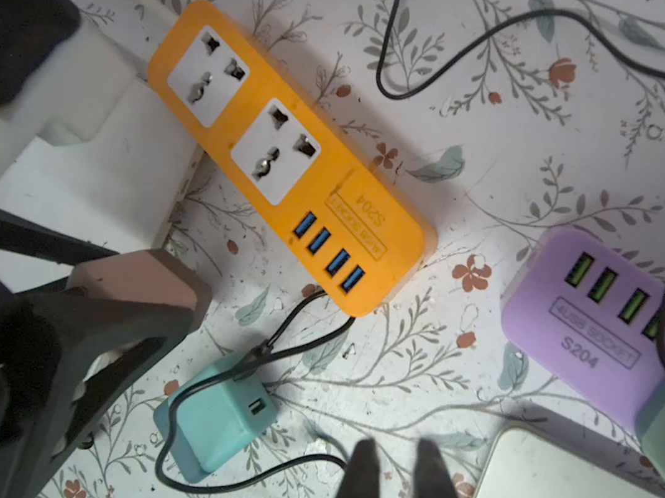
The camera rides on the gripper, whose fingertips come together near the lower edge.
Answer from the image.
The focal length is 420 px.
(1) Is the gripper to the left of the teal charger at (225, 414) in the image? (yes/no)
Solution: No
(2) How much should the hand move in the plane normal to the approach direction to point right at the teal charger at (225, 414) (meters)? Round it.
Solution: 0.08 to the left and 0.07 down
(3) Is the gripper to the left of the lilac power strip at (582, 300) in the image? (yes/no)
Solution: Yes
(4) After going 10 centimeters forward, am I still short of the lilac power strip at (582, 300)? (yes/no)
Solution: No
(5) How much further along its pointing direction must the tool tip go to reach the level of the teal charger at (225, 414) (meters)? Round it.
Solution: 0.08
